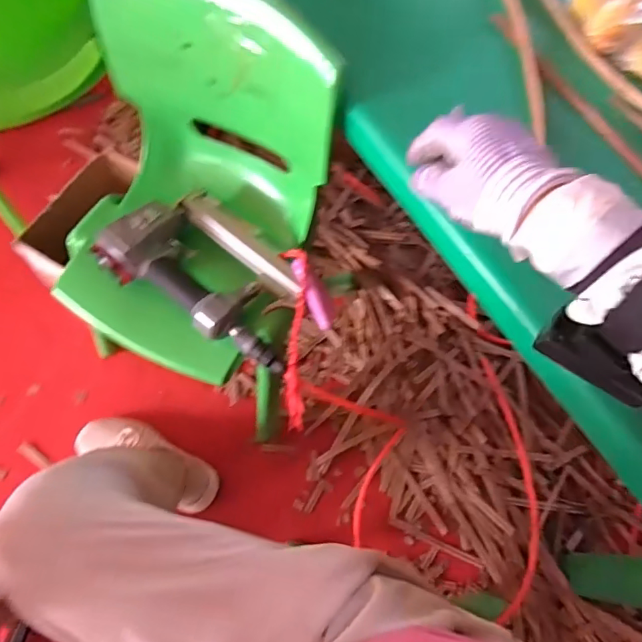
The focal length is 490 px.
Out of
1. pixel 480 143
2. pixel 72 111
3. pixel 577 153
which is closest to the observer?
pixel 480 143

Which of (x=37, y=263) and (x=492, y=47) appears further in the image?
(x=37, y=263)

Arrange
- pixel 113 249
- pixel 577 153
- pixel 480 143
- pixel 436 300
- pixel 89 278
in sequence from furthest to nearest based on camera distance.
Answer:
pixel 436 300 → pixel 89 278 → pixel 113 249 → pixel 577 153 → pixel 480 143

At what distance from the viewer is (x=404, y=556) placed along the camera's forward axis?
30.19 inches

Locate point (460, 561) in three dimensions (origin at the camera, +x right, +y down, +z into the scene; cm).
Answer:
(21.5, 37.1, 75.8)

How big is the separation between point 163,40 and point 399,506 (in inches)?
28.49

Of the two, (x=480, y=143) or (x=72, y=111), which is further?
(x=72, y=111)

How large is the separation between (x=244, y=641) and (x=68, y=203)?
71.7cm

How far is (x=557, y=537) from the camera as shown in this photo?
76.1 cm

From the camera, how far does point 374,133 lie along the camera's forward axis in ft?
1.56

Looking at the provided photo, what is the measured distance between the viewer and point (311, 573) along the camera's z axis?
1.253 ft

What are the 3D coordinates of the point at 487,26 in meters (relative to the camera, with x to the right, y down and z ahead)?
(0.181, -0.319, 0.533)

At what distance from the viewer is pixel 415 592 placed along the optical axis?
398 mm

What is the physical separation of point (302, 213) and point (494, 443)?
49.2 cm

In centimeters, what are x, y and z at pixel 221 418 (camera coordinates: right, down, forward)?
(-17.2, 16.9, 85.2)

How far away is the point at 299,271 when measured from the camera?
1.908ft

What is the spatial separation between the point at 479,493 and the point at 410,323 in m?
0.29

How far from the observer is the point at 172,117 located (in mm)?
632

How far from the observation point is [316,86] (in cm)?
45.9

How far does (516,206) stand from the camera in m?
0.29

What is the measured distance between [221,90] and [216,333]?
0.28 m

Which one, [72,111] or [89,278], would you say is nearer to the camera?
[89,278]

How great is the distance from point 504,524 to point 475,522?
1.71 inches
